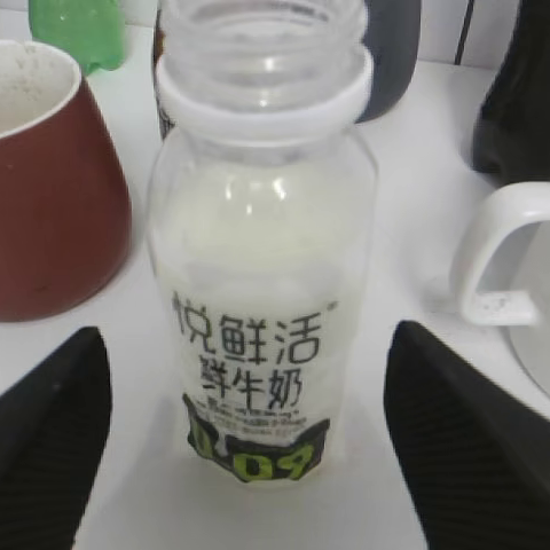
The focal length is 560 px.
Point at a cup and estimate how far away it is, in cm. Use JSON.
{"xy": [9, 205], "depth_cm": 18.3}
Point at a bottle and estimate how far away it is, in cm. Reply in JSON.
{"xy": [261, 191], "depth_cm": 10.5}
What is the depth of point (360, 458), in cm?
17.9
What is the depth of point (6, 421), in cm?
8.3
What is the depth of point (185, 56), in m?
0.099
